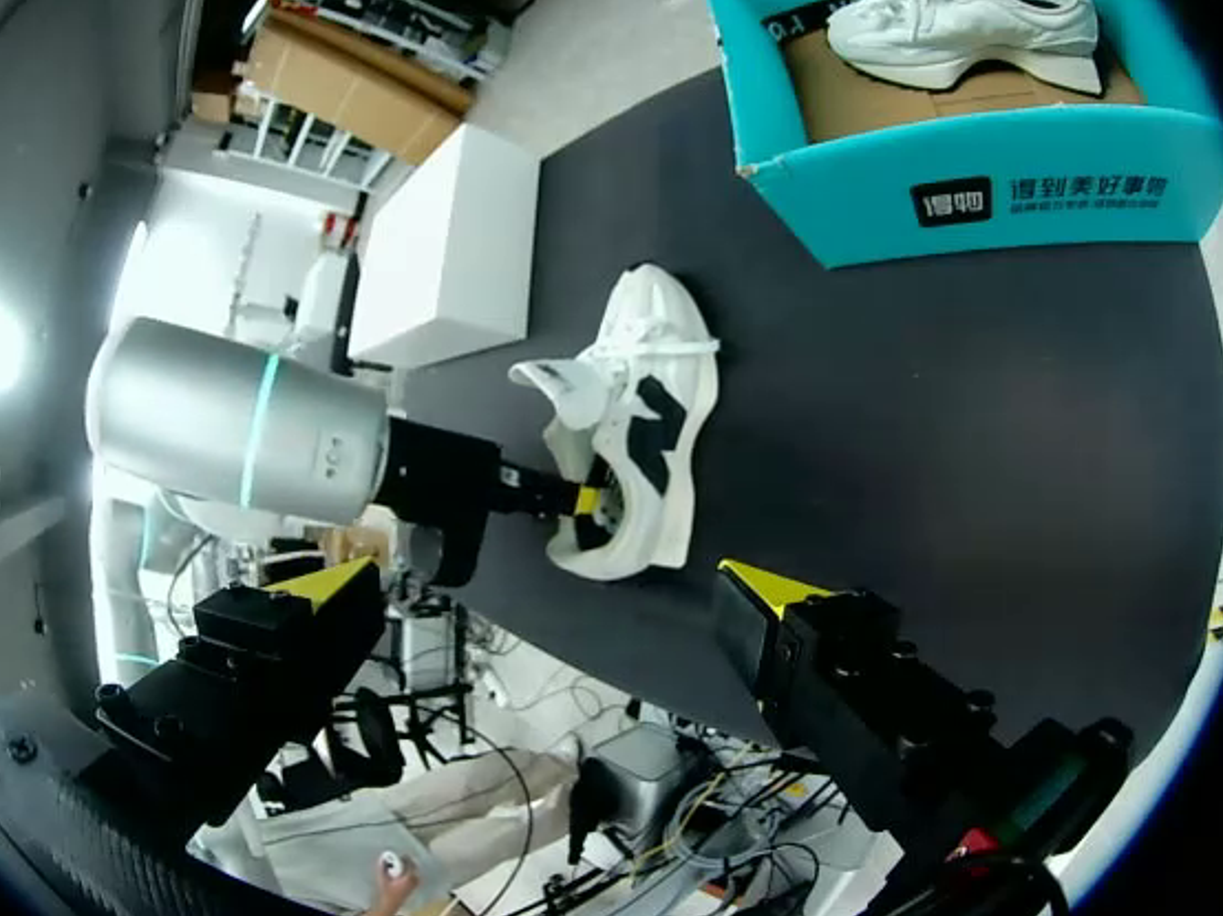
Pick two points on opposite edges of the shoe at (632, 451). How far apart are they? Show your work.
Real size: about 23.5 cm
Edge pixels: (604, 316), (657, 564)
Size in the image = sqrt((657 - 604)^2 + (564 - 316)^2) = 254 px
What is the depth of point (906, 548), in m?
0.251
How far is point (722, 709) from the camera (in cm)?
33.5
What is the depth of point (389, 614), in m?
1.867
